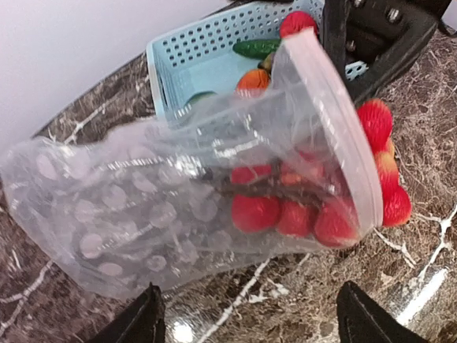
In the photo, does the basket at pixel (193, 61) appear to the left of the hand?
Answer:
Yes
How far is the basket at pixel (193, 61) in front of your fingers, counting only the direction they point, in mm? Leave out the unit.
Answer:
411
